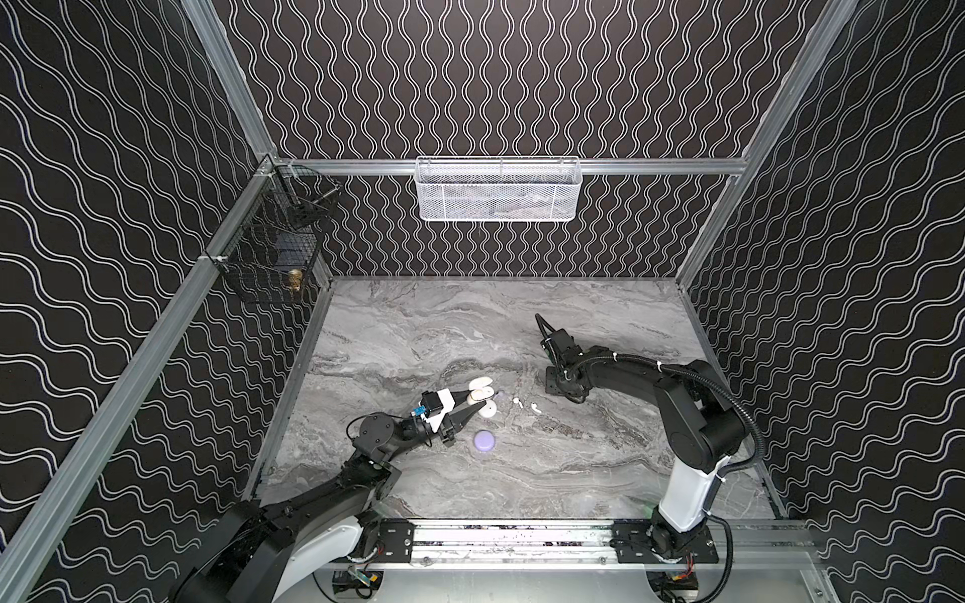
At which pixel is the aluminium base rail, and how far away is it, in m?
(517, 539), 0.772 m
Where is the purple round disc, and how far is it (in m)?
(484, 440), 0.885 m
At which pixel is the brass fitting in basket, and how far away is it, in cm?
(294, 275), 82.6 cm
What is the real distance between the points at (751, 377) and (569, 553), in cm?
61.8
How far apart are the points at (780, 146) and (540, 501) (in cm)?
97.4
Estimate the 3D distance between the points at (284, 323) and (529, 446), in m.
0.730
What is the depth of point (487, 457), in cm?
87.4
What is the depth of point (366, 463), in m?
0.661
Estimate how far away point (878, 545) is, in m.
0.630
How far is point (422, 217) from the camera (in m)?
0.935
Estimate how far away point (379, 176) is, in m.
1.003
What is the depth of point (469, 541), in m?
0.773
